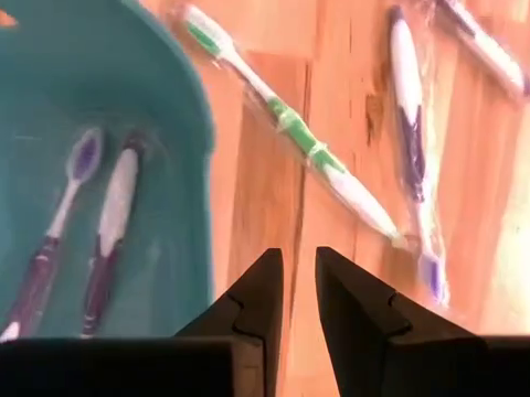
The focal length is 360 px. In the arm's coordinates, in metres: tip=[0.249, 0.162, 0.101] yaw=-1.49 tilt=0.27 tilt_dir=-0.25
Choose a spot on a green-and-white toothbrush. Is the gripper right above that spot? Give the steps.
Green-and-white toothbrush: at (210, 34)
Where the gripper would land: (270, 211)
Offset right in the image ≈ -0.035 m
Offset up in the image ≈ 0.101 m
Image right, in the arm's axes = (cos(yaw), sin(yaw)) = (cos(-1.49), sin(-1.49)) = (0.081, -0.997)
Image up, in the arm's axes = (-sin(yaw), cos(yaw)) = (0.997, 0.081)
Move = offset right · image right + offset up · image up = -0.035 · (0.081, -0.997) + 0.101 · (0.997, 0.081) = (0.098, 0.043) m
Goal = tip + move = (0.249, 0.162) + (0.098, 0.043) = (0.347, 0.205) m
Length of the move = √(0.098² + 0.043²) = 0.107 m
Lined up (within 0.02 m)? 0.107 ≥ 0.02, so no
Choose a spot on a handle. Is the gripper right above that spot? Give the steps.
Handle: at (28, 307)
Where the gripper would land: (270, 211)
Offset right in the image ≈ -0.141 m
Offset up in the image ≈ -0.054 m
Image right, in the arm's axes = (cos(yaw), sin(yaw)) = (cos(-1.49), sin(-1.49)) = (0.081, -0.997)
Image up, in the arm's axes = (-sin(yaw), cos(yaw)) = (0.997, 0.081)
Move = offset right · image right + offset up · image up = -0.141 · (0.081, -0.997) + (-0.054) · (0.997, 0.081) = (-0.065, 0.136) m
Goal = tip + move = (0.249, 0.162) + (-0.065, 0.136) = (0.184, 0.298) m
Length of the move = √((-0.065)² + 0.136²) = 0.151 m
Lined up (within 0.02 m)? 0.151 ≥ 0.02, so no
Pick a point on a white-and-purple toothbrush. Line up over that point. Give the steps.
White-and-purple toothbrush: at (84, 158)
Where the gripper would land: (270, 211)
Offset right in the image ≈ -0.106 m
Offset up in the image ≈ 0.032 m
Image right, in the arm's axes = (cos(yaw), sin(yaw)) = (cos(-1.49), sin(-1.49)) = (0.081, -0.997)
Image up, in the arm's axes = (-sin(yaw), cos(yaw)) = (0.997, 0.081)
Move = offset right · image right + offset up · image up = -0.106 · (0.081, -0.997) + 0.032 · (0.997, 0.081) = (0.023, 0.108) m
Goal = tip + move = (0.249, 0.162) + (0.023, 0.108) = (0.272, 0.270) m
Length of the move = √(0.023² + 0.108²) = 0.110 m
Lined up to begin with (within 0.02 m)? 0.110 ≥ 0.02, so no
